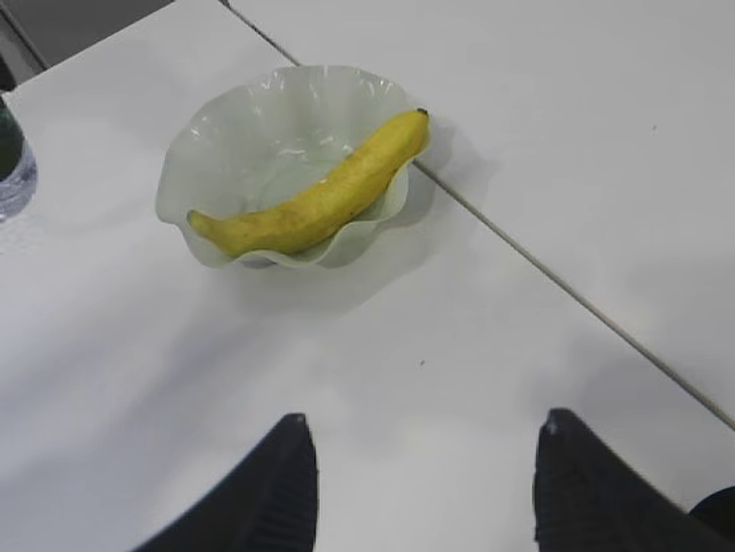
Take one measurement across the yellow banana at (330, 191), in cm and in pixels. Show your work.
Actual size ≈ 17.0 cm
Edges: (216, 245), (419, 150)
Size in pixels = √((419 − 216)² + (245 − 150)²) = 224 px
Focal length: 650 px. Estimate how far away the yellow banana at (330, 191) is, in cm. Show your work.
Depth = focal length × actual size ÷ size in pixels = 650 × 17.0 ÷ 224 = 49.3 cm
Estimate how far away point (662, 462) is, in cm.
39.6
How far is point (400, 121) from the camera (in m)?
0.506
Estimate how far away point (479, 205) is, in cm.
53.7
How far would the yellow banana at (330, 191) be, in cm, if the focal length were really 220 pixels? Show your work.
Depth = focal length × actual size ÷ size in pixels = 220 × 17.0 ÷ 224 = 16.7 cm
